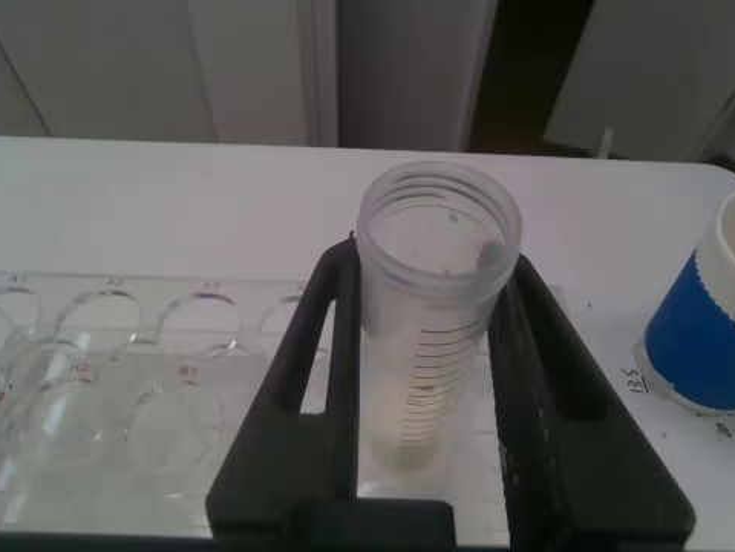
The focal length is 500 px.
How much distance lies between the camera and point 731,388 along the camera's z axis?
21.3 cm

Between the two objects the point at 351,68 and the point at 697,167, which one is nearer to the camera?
the point at 697,167

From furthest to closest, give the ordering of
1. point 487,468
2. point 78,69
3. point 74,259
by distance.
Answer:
point 78,69
point 74,259
point 487,468

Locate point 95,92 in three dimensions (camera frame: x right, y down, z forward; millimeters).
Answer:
(-604, -407, 1117)

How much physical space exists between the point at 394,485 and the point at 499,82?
166.0 cm

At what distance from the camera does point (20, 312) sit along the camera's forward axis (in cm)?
18.2

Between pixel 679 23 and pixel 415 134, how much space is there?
0.65 m

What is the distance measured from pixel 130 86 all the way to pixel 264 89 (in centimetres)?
40.7

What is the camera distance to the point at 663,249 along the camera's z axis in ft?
0.99

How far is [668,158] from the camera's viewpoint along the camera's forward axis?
4.376ft

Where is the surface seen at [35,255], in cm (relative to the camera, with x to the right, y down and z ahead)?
(-18.4, -1.1, 27.8)

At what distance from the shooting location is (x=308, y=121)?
84.7 cm

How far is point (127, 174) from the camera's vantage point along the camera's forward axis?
12.64 inches

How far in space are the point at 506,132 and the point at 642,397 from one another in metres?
1.38

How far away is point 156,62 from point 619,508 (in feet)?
3.88

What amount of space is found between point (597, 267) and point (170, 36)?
3.271 feet

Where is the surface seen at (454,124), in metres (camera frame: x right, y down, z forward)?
(0.171, -0.296, 0.975)

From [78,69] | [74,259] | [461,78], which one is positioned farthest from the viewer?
[78,69]

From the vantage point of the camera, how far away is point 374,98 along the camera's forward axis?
109.1cm

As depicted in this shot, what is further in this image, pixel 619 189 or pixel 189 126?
pixel 189 126

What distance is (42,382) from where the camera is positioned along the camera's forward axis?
0.17 metres

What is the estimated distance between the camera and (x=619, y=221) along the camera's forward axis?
1.030ft

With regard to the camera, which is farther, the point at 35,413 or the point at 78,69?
the point at 78,69
